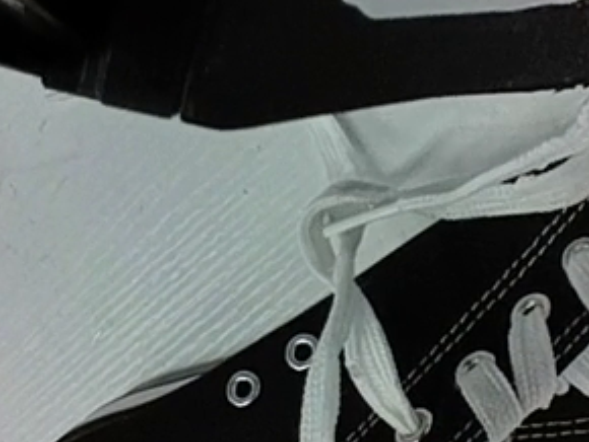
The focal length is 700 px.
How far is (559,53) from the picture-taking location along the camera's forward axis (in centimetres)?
8.8

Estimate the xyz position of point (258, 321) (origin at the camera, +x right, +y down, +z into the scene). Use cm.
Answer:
(-1.0, 2.9, 20.3)

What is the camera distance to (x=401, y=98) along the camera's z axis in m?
0.078

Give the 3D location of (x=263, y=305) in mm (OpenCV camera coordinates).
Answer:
(-9, 25, 203)

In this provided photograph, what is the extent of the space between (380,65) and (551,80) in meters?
0.028

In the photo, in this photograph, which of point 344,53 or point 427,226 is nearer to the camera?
point 344,53

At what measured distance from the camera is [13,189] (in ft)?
0.777

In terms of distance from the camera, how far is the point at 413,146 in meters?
0.193

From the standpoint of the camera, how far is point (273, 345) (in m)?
0.169

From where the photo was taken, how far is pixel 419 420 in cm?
13.6

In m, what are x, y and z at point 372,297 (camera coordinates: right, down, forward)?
(0.018, 0.018, 0.163)

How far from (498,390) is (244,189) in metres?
0.105

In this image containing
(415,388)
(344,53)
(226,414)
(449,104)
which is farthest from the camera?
(449,104)

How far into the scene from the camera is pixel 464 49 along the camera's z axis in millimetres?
81

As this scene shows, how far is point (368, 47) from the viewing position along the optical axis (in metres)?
0.074

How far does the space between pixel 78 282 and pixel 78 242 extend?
0.013 m

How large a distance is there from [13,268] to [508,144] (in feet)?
0.555

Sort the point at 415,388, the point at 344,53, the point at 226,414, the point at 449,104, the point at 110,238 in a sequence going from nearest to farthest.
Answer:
the point at 344,53, the point at 415,388, the point at 226,414, the point at 449,104, the point at 110,238

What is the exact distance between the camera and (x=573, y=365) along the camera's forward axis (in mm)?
133

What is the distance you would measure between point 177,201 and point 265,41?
151 millimetres

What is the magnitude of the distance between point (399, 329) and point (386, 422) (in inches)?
0.99

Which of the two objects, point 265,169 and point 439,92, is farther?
point 265,169

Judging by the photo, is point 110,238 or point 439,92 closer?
point 439,92
